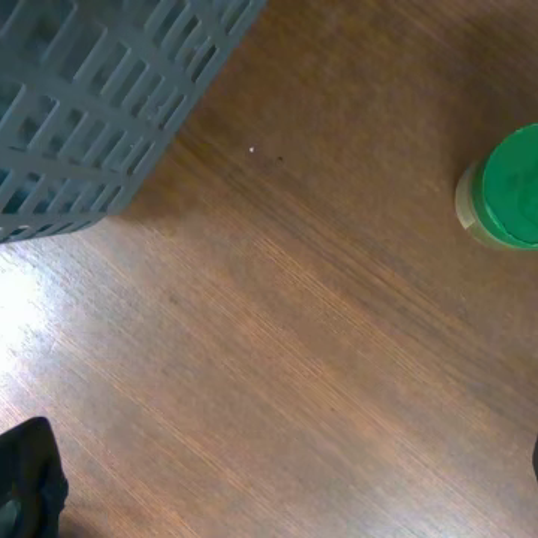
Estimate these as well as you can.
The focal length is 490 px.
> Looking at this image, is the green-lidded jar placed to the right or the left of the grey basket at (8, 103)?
right
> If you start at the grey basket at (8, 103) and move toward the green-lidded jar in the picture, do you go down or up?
down
